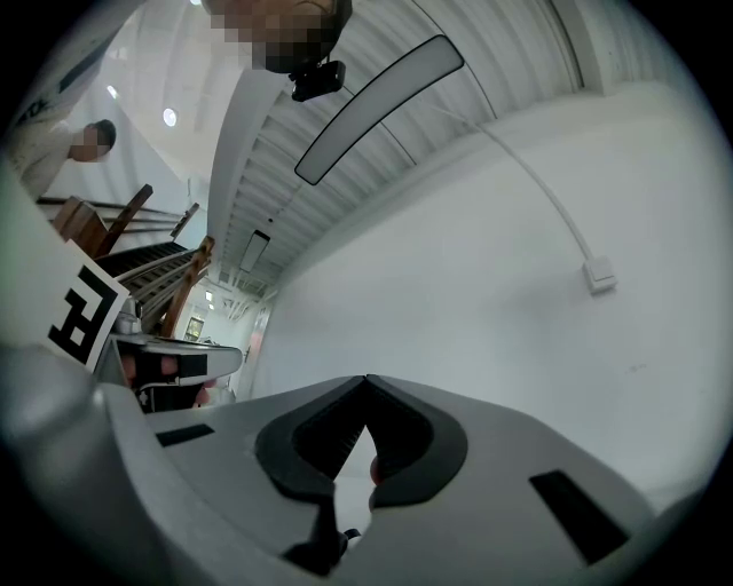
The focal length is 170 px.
Between the spot at (482, 223) and the spot at (205, 276), the one that lies farther from the camera is the spot at (205, 276).
Comparing the spot at (363, 148) and the spot at (284, 291), the more distant object is the spot at (284, 291).
Relative to the camera, the spot at (266, 198) sits at a depth of 5.2 feet.
Of the spot at (211, 252) and the spot at (414, 371), nearest the camera position is the spot at (414, 371).
The estimated distance from the spot at (482, 223) to the spot at (363, 148) is 3.5 feet.
